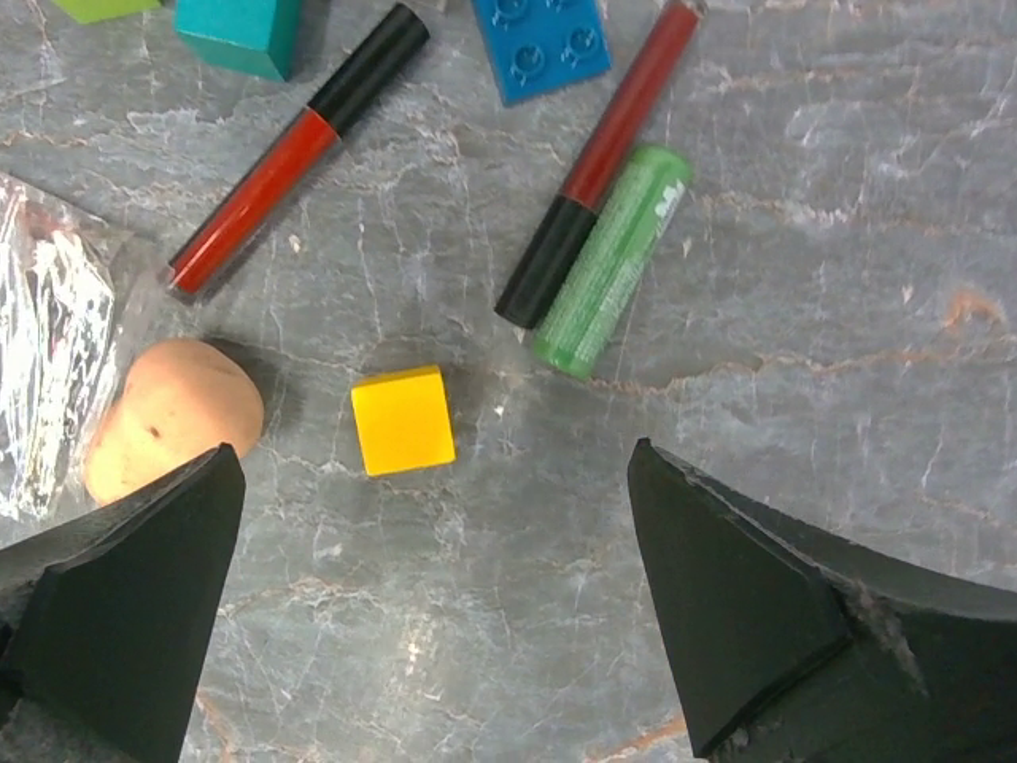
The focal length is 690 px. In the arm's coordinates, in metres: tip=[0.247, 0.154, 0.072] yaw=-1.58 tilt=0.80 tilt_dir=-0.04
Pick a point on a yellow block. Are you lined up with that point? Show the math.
Yellow block: pixel (402, 420)
Where the gripper would land if it went straight down: (431, 432)
Error right in the image ~ -0.008 m
Error up in the image ~ 0.003 m
Image right, in the arm's axes = (cos(yaw), sin(yaw)) = (cos(-1.58), sin(-1.58)) = (-0.009, -1.000)
Image up, in the arm's axes = (-sin(yaw), cos(yaw)) = (1.000, -0.009)
Move = error right * image right + error up * image up = -0.008 * (-0.009, -1.000) + 0.003 * (1.000, -0.009) = (0.003, 0.008) m
Target = tip + move = (0.247, 0.154) + (0.003, 0.008) = (0.250, 0.162) m
Distance to move = sqrt(0.003**2 + 0.008**2) = 0.009 m
Lined up (within 0.02 m)? 0.009 < 0.02, so yes
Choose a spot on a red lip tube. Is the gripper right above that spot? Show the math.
Red lip tube: pixel (297, 151)
Where the gripper would land if it went straight down: (431, 432)
Error right in the image ~ -0.038 m
Error up in the image ~ 0.078 m
Image right, in the arm's axes = (cos(yaw), sin(yaw)) = (cos(-1.58), sin(-1.58)) = (-0.009, -1.000)
Image up, in the arm's axes = (-sin(yaw), cos(yaw)) = (1.000, -0.009)
Move = error right * image right + error up * image up = -0.038 * (-0.009, -1.000) + 0.078 * (1.000, -0.009) = (0.078, 0.037) m
Target = tip + move = (0.247, 0.154) + (0.078, 0.037) = (0.325, 0.191) m
Distance to move = sqrt(0.078**2 + 0.037**2) = 0.086 m
Lined up (within 0.02 m)? 0.086 >= 0.02, so no
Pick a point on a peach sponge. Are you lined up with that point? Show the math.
Peach sponge: pixel (172, 417)
Where the gripper would land if it went straight down: (431, 432)
Error right in the image ~ -0.066 m
Error up in the image ~ 0.006 m
Image right, in the arm's axes = (cos(yaw), sin(yaw)) = (cos(-1.58), sin(-1.58)) = (-0.009, -1.000)
Image up, in the arm's axes = (-sin(yaw), cos(yaw)) = (1.000, -0.009)
Move = error right * image right + error up * image up = -0.066 * (-0.009, -1.000) + 0.006 * (1.000, -0.009) = (0.007, 0.066) m
Target = tip + move = (0.247, 0.154) + (0.007, 0.066) = (0.254, 0.220) m
Distance to move = sqrt(0.007**2 + 0.066**2) = 0.066 m
Lined up (within 0.02 m)? 0.066 >= 0.02, so no
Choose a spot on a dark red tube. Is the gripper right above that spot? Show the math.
Dark red tube: pixel (599, 159)
Where the gripper would land if it went straight down: (431, 432)
Error right in the image ~ 0.047 m
Error up in the image ~ 0.076 m
Image right, in the arm's axes = (cos(yaw), sin(yaw)) = (cos(-1.58), sin(-1.58)) = (-0.009, -1.000)
Image up, in the arm's axes = (-sin(yaw), cos(yaw)) = (1.000, -0.009)
Move = error right * image right + error up * image up = 0.047 * (-0.009, -1.000) + 0.076 * (1.000, -0.009) = (0.076, -0.048) m
Target = tip + move = (0.247, 0.154) + (0.076, -0.048) = (0.323, 0.106) m
Distance to move = sqrt(0.076**2 + (-0.048)**2) = 0.090 m
Lined up (within 0.02 m)? 0.090 >= 0.02, so no
